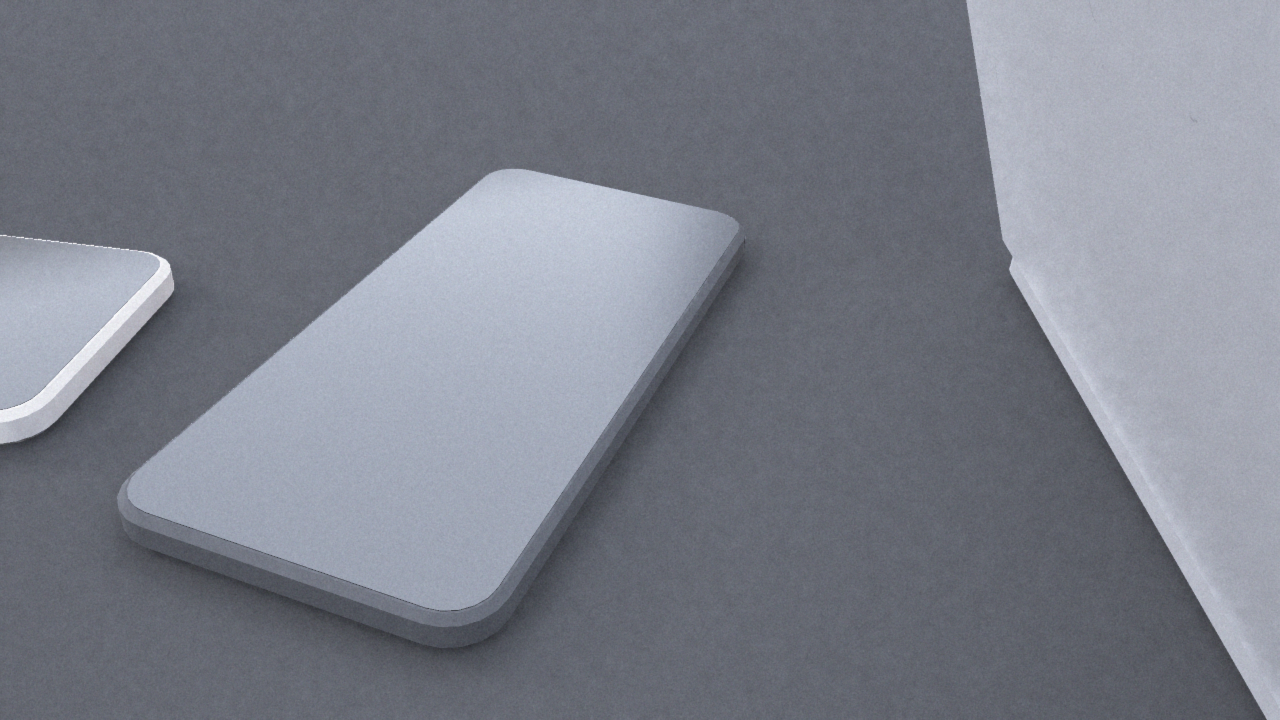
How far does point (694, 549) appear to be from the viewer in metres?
0.212

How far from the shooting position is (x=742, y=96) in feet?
1.308

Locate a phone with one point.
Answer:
(443,409)

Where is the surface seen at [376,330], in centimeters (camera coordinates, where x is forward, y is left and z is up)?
(25.1, 5.8, 0.7)

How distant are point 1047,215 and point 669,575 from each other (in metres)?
0.115

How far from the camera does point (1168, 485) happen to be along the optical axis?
20.8cm

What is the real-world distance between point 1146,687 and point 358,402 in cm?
15.4

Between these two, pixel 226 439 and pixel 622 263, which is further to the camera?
pixel 622 263

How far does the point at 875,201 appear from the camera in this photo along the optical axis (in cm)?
33.6

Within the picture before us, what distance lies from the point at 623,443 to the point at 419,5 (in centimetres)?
29.0

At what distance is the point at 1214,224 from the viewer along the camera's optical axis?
151mm

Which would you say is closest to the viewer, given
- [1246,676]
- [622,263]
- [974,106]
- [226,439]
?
[1246,676]

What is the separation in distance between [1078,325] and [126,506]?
193mm

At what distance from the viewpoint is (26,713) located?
17.4 centimetres

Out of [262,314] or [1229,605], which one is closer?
[1229,605]

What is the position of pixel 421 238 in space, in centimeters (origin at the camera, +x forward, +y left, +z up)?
(28.6, 5.5, 3.1)

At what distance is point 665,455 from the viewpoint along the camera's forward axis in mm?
234

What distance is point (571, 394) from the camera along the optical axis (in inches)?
9.27
